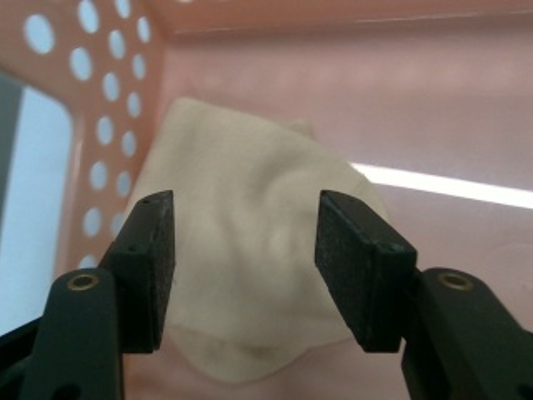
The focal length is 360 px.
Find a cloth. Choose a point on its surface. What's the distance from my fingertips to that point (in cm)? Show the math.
Where the fingertips would meet: at (245, 220), depth ≈ 11.2 cm
Cloth: at (245, 170), depth ≈ 12.9 cm
Forward = object depth - fingertip depth = 12.9 - 11.2 = 1.7 cm
Right of the fingertips ≈ 0.1 cm
Down from the fingertips ≈ -1.7 cm
Straight-line distance = sqrt(forward^2 + right^2 + down^2) = sqrt(1.7^2 + 0.1^2 + (-1.7)^2) = 2.4 cm
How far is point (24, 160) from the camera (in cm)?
16.9
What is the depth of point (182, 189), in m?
0.131
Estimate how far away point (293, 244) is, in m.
0.120
